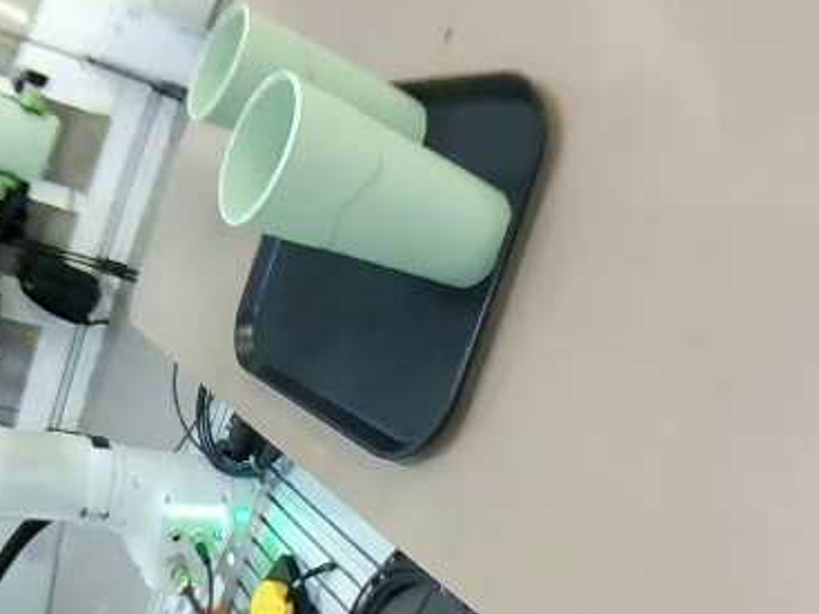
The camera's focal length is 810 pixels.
How long do you think the cup seen at (319, 176) is?
6.6 in
Hey, how wide's the cup seen at (319, 176)?
2.8 in
distance camera the cup seen at (319, 176)
15.4 in
What is the distance between the camera and the black tray seen at (370, 345)?
22.6 in
